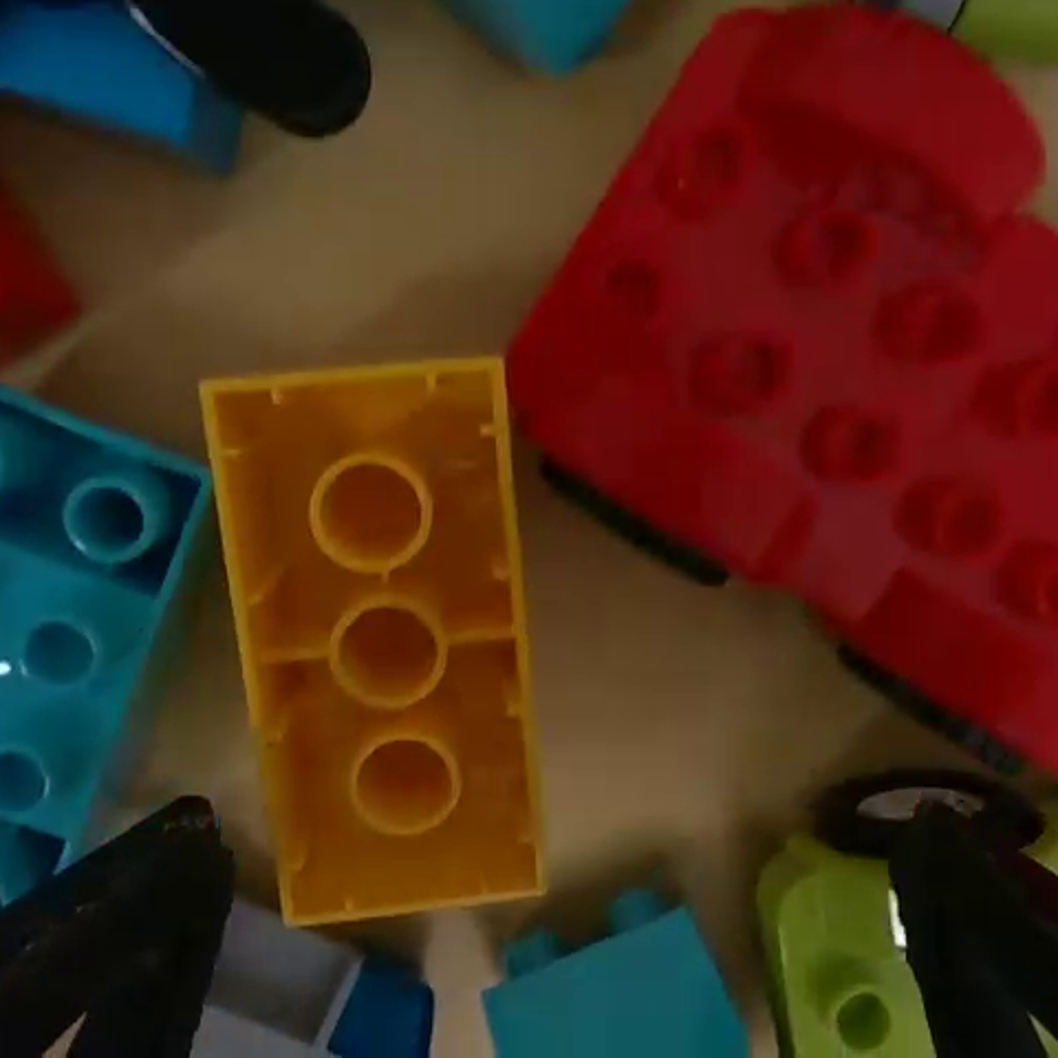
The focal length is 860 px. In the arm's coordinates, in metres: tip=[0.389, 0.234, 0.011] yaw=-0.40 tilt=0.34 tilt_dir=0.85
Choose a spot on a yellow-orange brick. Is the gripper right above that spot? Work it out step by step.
Yellow-orange brick: pixel (386, 640)
Going straight down, the gripper lands at: (551, 816)
Gap right in the image: about -0.020 m
Gap up in the image: about 0.021 m
Image right, in the arm's axes = (cos(yaw), sin(yaw)) = (cos(-0.40), sin(-0.40)) = (0.921, -0.389)
Image up, in the arm's axes = (-sin(yaw), cos(yaw)) = (0.389, 0.921)
Move = gap right * image right + gap up * image up = -0.020 * (0.921, -0.389) + 0.021 * (0.389, 0.921) = (-0.010, 0.027) m
Target = tip + move = (0.389, 0.234) + (-0.010, 0.027) = (0.379, 0.261) m
Length of the move = sqrt((-0.010)^2 + 0.027^2) = 0.029 m
Lined up (within 0.02 m)? 0.029 >= 0.02, so no
